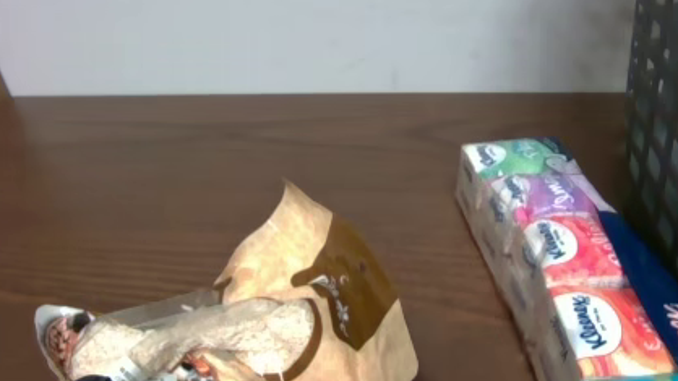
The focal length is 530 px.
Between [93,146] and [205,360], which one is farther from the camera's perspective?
[93,146]

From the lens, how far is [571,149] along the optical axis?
18.81 inches

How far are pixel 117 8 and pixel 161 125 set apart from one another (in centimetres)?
14.3

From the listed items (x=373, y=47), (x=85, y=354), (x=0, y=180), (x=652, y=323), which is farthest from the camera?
(x=373, y=47)

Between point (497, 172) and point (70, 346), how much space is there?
0.889 feet

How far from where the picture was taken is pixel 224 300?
0.965ft

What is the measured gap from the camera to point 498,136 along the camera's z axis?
1.674ft

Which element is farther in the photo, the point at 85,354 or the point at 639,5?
the point at 639,5

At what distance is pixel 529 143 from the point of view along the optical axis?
0.371m

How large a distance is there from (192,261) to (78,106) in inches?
14.59

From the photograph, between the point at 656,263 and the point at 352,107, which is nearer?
the point at 656,263

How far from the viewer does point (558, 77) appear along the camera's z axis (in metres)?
0.574

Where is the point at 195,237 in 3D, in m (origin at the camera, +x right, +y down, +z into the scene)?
(-0.111, 0.037, 0.415)

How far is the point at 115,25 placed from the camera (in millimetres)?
624

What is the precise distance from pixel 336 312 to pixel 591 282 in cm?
13.4

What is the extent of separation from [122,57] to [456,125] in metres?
0.402

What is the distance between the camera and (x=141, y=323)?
0.902ft

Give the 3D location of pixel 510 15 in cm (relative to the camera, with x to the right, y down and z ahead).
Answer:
(17.8, -18.1, 54.7)

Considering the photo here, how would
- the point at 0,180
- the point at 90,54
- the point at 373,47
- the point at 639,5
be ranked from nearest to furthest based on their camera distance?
the point at 639,5, the point at 0,180, the point at 373,47, the point at 90,54

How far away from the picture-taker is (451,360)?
0.962 ft

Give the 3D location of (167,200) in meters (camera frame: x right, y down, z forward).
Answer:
(-0.147, 0.009, 0.464)

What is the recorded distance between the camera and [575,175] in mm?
330

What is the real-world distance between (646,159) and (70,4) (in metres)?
0.606
